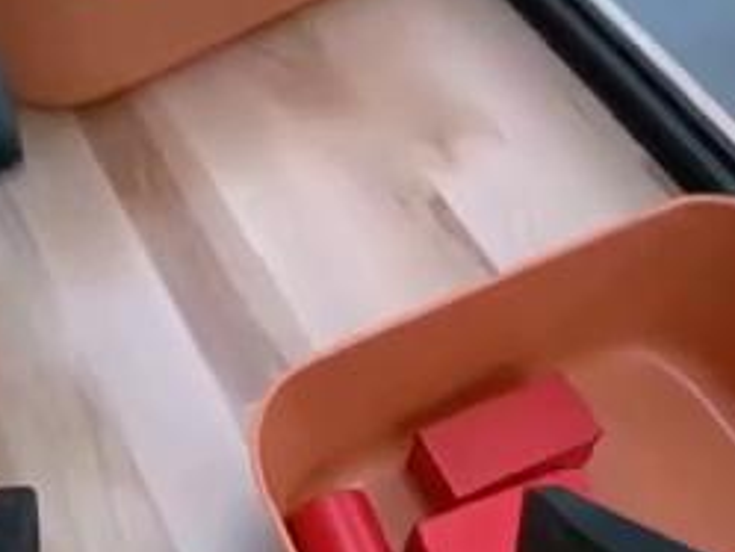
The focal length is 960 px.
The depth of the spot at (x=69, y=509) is 35.2 cm.
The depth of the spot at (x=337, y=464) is 36.1 cm.
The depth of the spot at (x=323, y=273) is 42.3 cm.
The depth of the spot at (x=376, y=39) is 50.4 cm.
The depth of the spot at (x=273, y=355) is 39.8 cm.
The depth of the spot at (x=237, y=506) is 36.0 cm.
